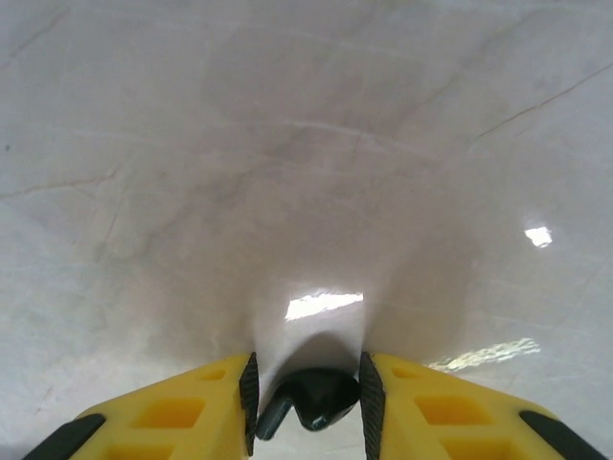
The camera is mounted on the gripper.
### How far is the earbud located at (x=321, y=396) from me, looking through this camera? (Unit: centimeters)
Looks like 8.8 centimeters.

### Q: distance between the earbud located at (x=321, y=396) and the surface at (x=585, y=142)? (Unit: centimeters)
Somewhere around 7.4 centimeters.

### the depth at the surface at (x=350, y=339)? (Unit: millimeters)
Roughly 89 millimeters.

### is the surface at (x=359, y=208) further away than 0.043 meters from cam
yes

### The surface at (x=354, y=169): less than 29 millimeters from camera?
no

